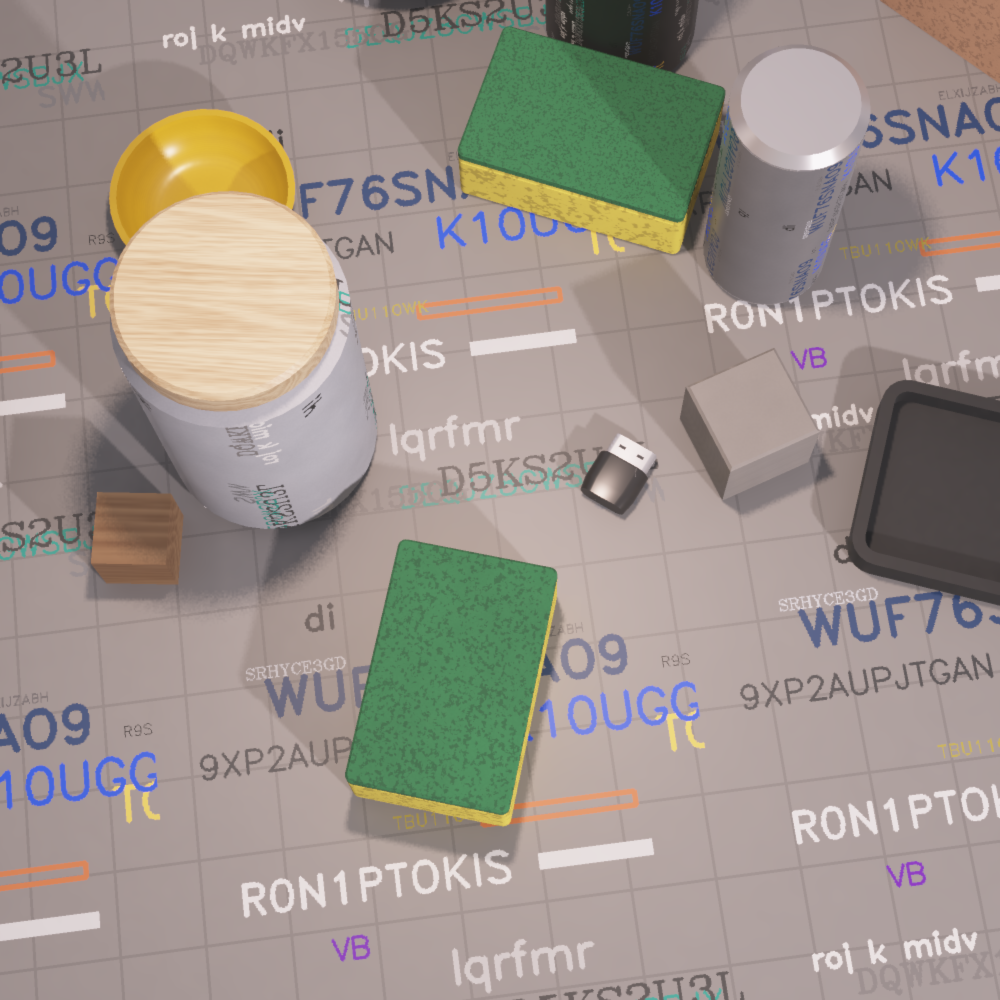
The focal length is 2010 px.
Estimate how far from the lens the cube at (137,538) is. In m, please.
0.812 m
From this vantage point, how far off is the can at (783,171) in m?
0.749 m
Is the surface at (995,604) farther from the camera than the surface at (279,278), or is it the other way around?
the surface at (995,604)
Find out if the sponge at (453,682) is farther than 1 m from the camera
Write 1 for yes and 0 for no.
0
